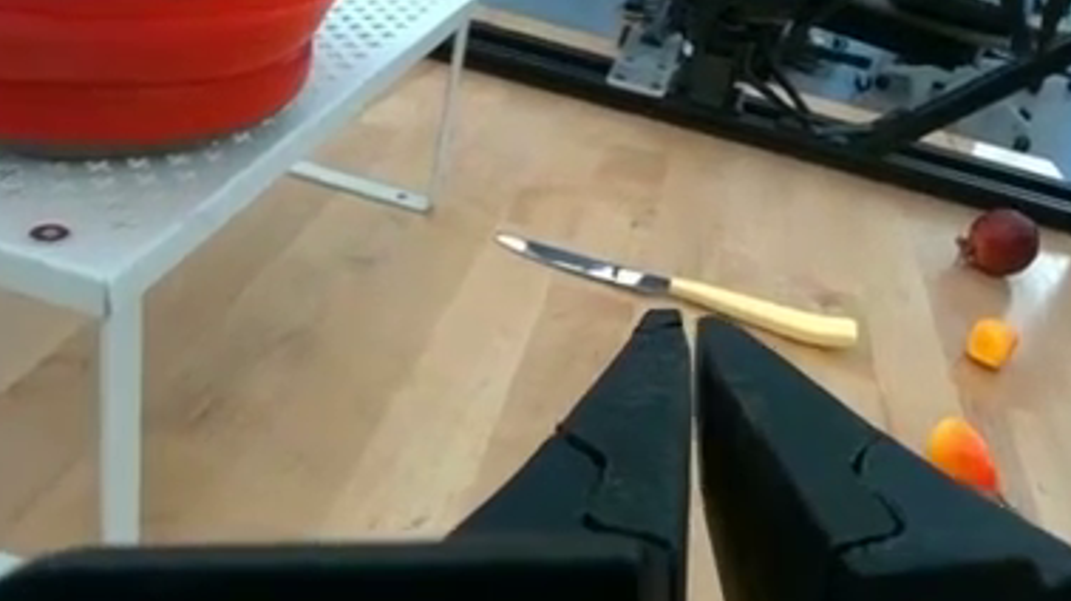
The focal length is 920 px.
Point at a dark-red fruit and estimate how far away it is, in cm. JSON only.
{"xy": [998, 248], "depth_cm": 64.2}
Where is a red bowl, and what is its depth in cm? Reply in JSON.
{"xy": [55, 35], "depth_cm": 22.4}
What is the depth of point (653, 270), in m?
0.559
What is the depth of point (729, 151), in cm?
75.3
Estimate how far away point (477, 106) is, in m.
0.719
